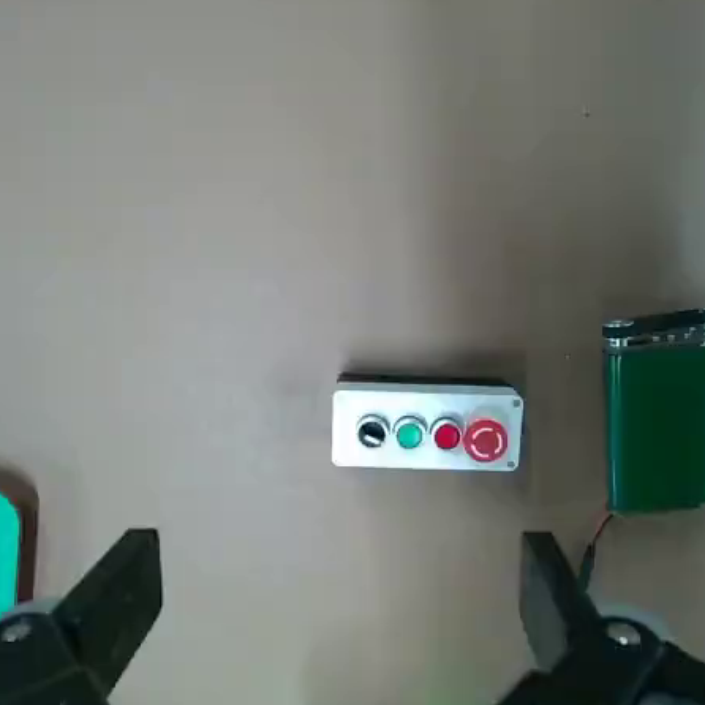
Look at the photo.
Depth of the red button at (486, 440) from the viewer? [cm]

Approximately 53.2 cm.

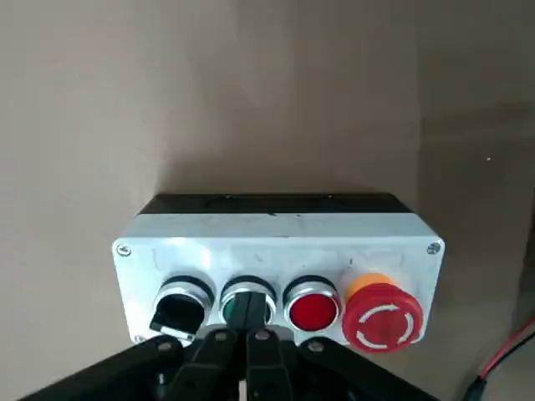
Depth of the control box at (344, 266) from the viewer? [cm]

Approximately 16.6 cm.

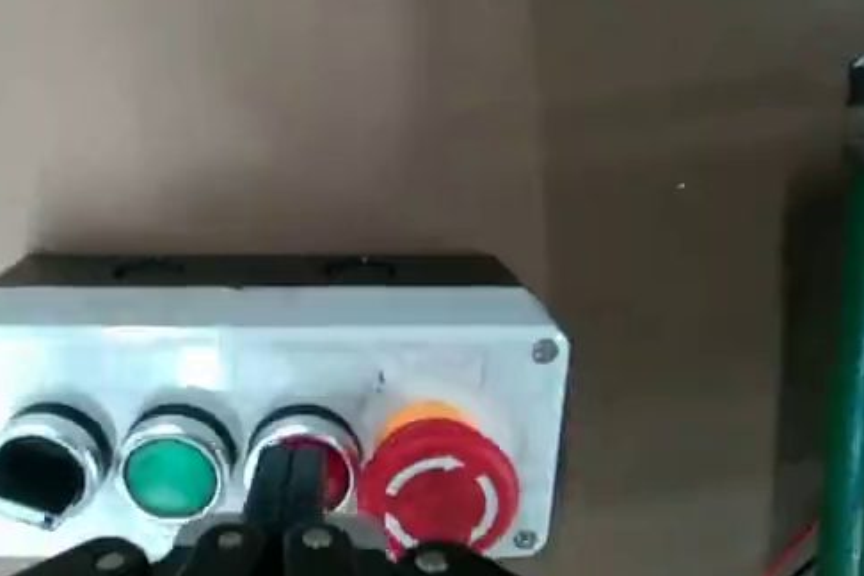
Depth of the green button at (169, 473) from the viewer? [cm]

Approximately 17.3 cm.

